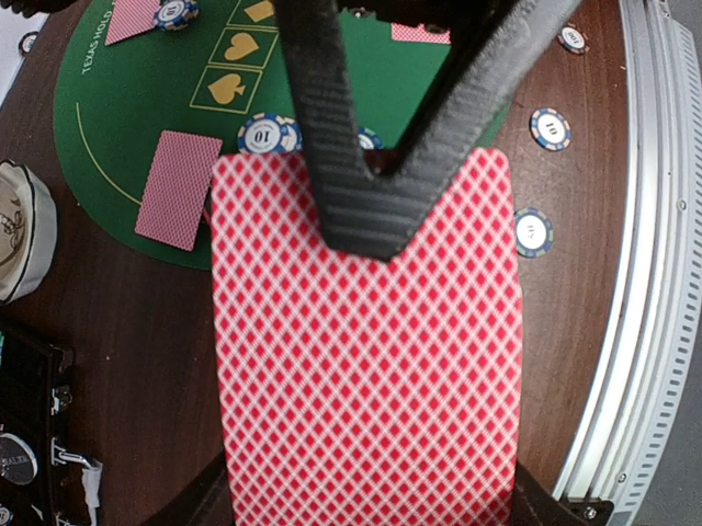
Say the depth of point <115, 130>.
A) 21.5 in B) 10.6 in C) 5.3 in
B)
what is distance between point <649, 236> and the blue-and-white chip at <263, 135>
A) 9.2 in B) 6.2 in C) 20.5 in D) 13.8 in
D)
What's the camera depth reading for point <668, 259>?
A) 18.2 in B) 10.6 in
B)
